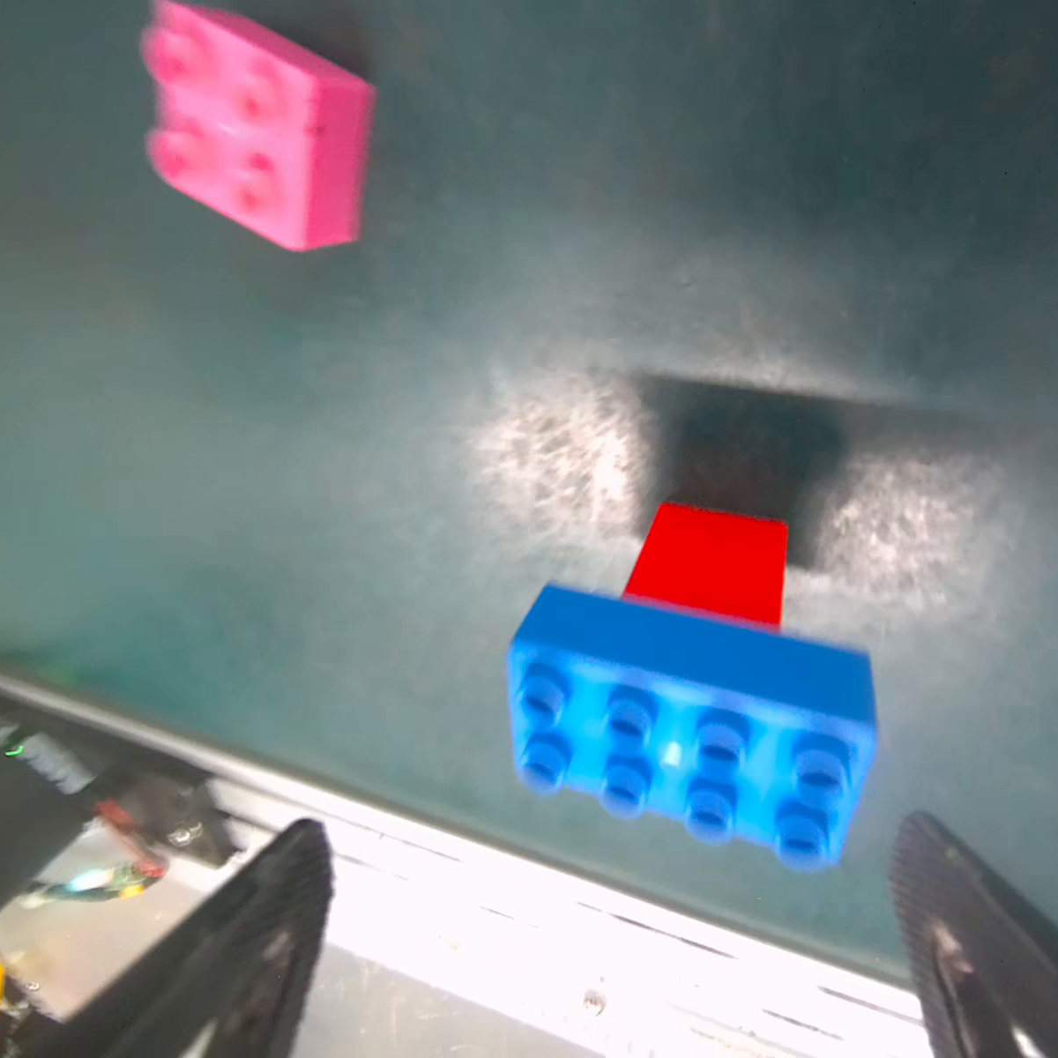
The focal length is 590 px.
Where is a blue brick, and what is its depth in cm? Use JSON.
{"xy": [704, 721], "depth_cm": 10.5}
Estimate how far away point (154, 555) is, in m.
0.236
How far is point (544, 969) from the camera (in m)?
0.287
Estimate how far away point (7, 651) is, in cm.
31.5
